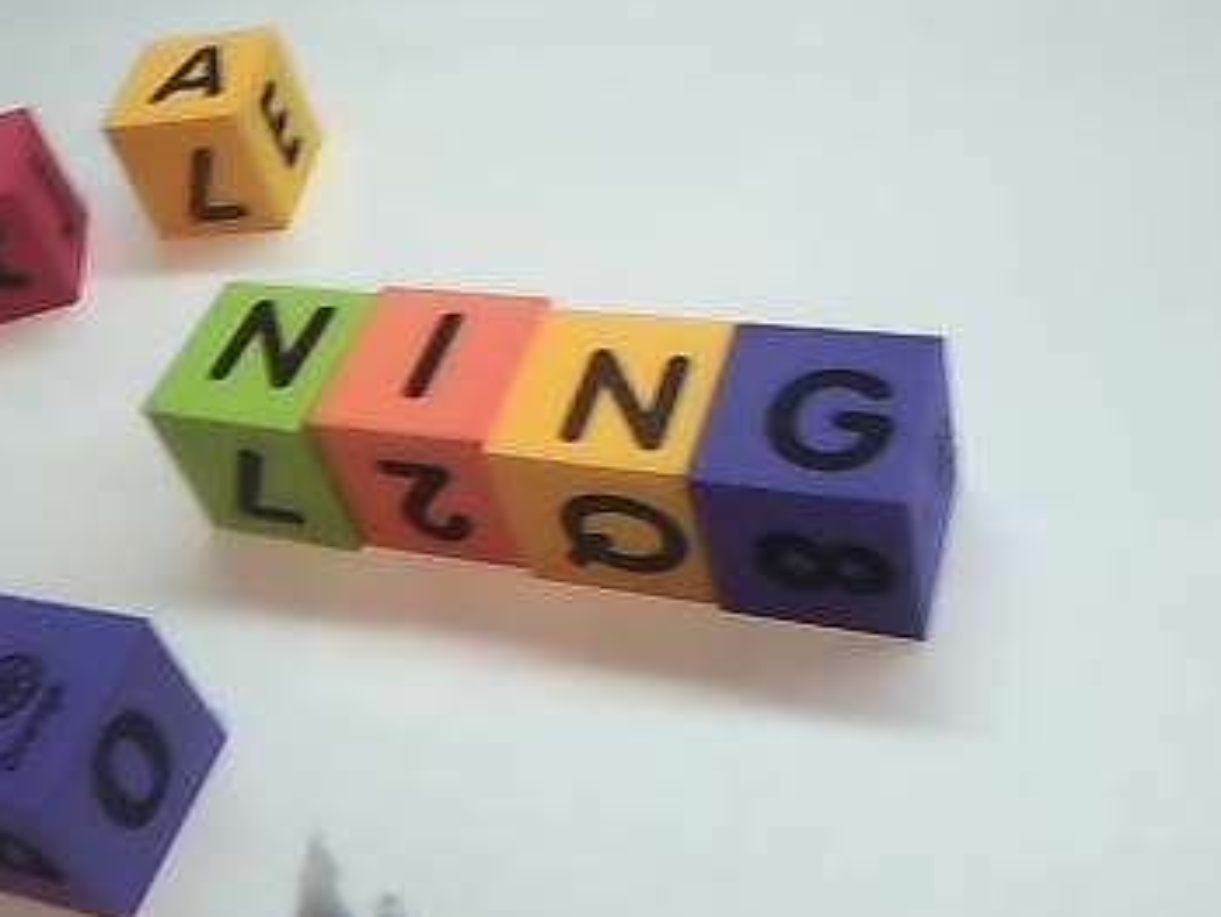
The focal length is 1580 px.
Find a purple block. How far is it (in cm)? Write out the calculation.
Pixel: (825, 448)
Edge pixels: (801, 618), (842, 331)
Size in pixels = √((842 − 801)² + (618 − 331)²) = 290 px
Real size ≈ 7.0 cm
Depth = focal length × real size / size in pixels = 1580 × 7.0 / 290 = 38.1 cm
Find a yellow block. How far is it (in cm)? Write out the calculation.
Pixel: (608, 402)
Edge pixels: (595, 585), (613, 313)
Size in pixels = √((613 − 595)² + (585 − 313)²) = 273 px
Real size ≈ 7.0 cm
Depth = focal length × real size / size in pixels = 1580 × 7.0 / 273 = 40.5 cm
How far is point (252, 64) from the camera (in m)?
0.54
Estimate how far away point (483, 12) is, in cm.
62.6
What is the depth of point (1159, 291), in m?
0.44
